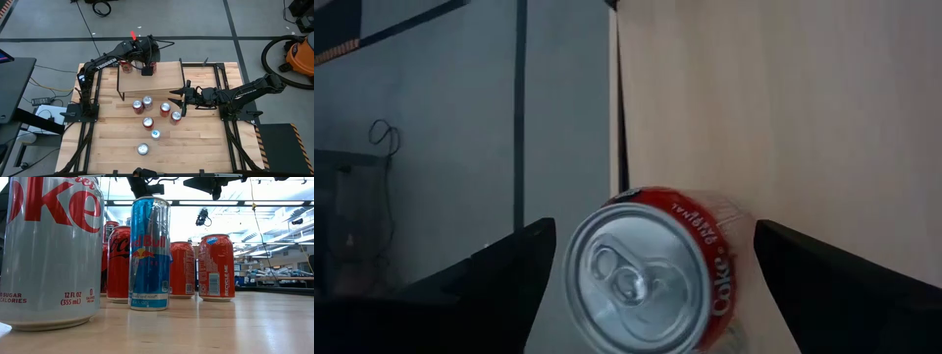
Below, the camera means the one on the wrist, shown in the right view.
For the TCP to aim directly at the red Coke can at (652, 271), the required in-plane correction is 0.3 cm to the left and 0.4 cm down.
From the viewpoint of this photo, the red Coke can at (652, 271) is 9.8 cm away.
